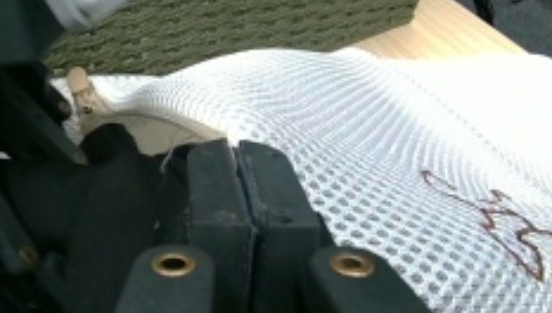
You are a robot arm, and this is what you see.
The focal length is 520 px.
Prompt: What's the depth to the surface at (264, 273)?
Response: 8.1 centimetres

Prompt: What's the depth to the surface at (207, 200)?
Response: 8.5 centimetres

Prompt: What's the depth to the surface at (349, 288)?
Response: 6.9 centimetres

Prompt: What's the depth to the surface at (332, 10)?
Response: 38.5 centimetres

Prompt: What's the depth to the surface at (271, 297)?
Response: 8.1 centimetres

